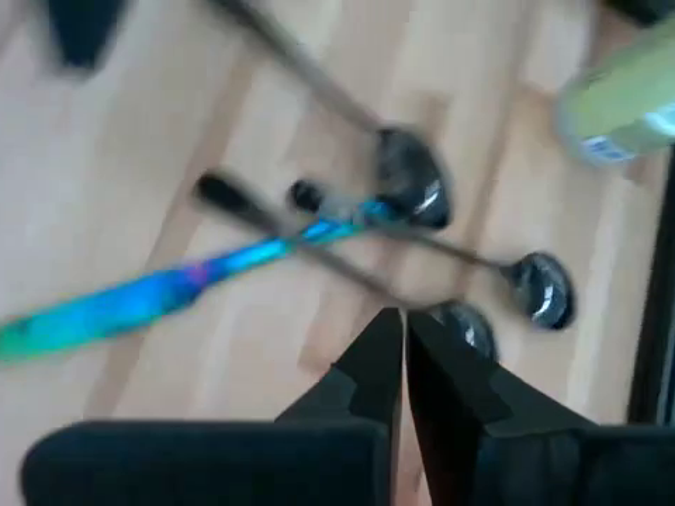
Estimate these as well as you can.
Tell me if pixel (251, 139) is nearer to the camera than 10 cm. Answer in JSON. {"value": false}
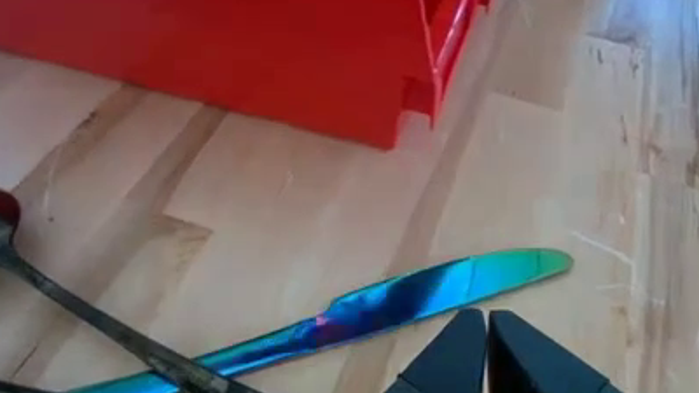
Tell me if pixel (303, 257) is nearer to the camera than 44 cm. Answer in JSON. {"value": true}
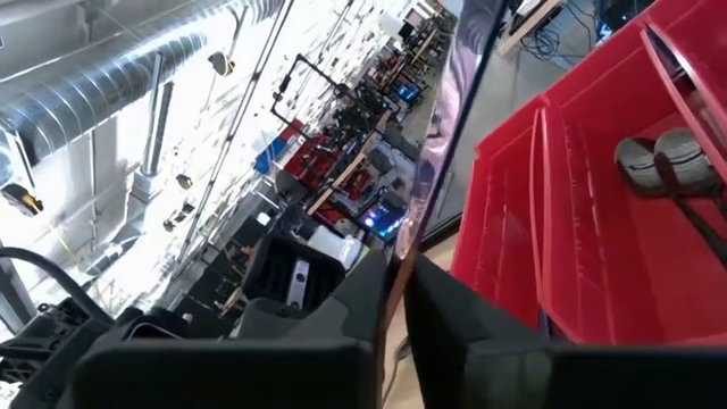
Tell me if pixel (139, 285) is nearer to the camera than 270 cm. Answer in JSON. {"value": false}
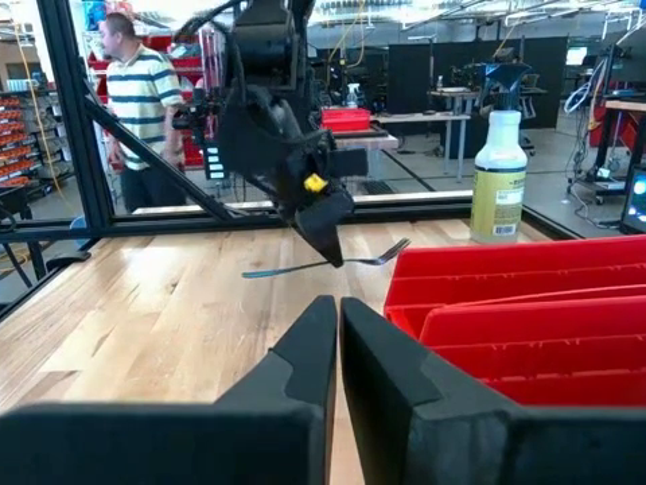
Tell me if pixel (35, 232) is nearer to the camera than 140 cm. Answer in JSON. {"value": true}
